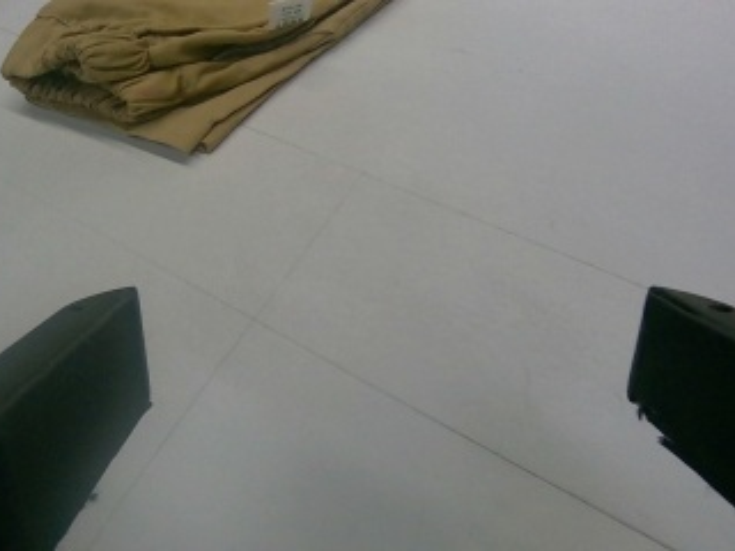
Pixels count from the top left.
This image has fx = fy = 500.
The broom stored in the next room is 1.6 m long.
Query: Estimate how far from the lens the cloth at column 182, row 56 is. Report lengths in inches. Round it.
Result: ~10 inches.
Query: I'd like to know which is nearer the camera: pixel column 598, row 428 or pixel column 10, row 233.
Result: Pixel column 598, row 428.
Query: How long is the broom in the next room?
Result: 1.6 m
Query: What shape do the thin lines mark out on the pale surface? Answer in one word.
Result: Rectangles
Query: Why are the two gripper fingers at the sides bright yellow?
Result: The gripper fingers aren't yellow; they are a dark, nearly black colour.
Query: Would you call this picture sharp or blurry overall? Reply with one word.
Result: Blurry
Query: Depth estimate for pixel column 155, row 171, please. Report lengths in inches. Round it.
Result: ~10 inches.
